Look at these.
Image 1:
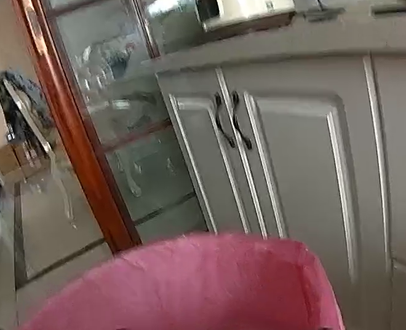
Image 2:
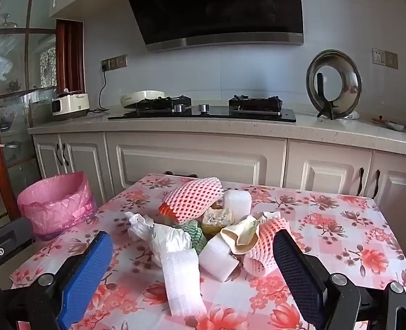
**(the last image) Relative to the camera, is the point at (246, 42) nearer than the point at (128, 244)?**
No

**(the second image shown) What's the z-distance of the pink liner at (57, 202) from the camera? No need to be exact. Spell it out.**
Forty-six centimetres

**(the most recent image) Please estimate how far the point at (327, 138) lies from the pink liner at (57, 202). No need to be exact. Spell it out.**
Seventy-five centimetres

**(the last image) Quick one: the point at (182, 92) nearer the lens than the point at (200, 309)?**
No

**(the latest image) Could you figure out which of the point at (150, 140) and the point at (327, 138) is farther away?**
The point at (150, 140)

